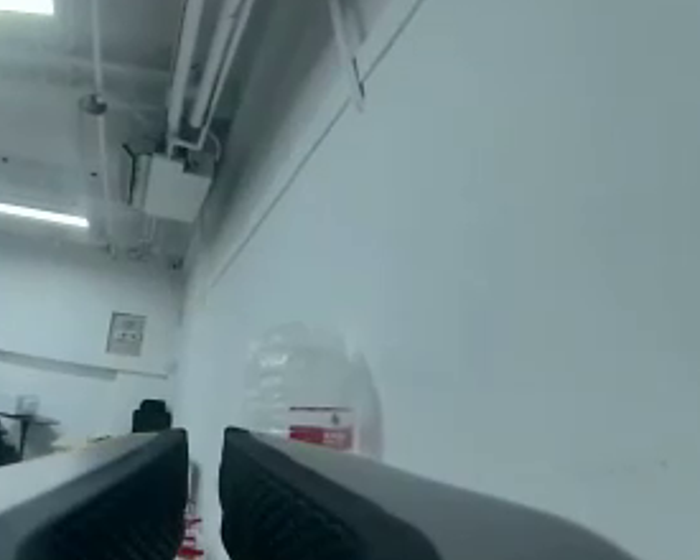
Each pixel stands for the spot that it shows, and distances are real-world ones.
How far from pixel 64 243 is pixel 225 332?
3.30 meters

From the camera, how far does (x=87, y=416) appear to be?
12.095 ft

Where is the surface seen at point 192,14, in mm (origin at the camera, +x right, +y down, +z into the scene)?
(-658, -1252, 1436)

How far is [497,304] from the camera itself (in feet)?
2.39

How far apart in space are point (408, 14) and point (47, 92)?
3.00m

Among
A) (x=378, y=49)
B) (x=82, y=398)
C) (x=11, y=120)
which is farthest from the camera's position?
(x=82, y=398)

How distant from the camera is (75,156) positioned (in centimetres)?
301.5

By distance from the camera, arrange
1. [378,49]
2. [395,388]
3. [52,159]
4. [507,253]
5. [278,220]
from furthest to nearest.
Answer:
[52,159]
[278,220]
[378,49]
[395,388]
[507,253]

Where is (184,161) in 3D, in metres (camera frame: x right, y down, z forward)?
(-1.242, -0.922, 2.681)

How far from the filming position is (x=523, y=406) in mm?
645

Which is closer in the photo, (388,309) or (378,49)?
(388,309)

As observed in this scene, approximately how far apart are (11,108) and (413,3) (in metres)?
3.42

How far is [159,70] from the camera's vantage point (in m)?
2.43

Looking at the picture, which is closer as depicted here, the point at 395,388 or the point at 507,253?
the point at 507,253

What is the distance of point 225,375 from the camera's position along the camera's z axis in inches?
89.48

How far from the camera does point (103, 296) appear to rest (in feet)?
13.59

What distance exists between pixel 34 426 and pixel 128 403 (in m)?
1.15

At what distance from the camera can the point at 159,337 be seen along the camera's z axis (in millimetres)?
4470

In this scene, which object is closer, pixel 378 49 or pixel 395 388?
pixel 395 388

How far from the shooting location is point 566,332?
0.60m

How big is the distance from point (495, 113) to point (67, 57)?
3.02 m

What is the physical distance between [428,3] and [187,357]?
361.1 centimetres

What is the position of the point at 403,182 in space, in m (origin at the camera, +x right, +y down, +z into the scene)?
(0.147, -0.253, 1.027)
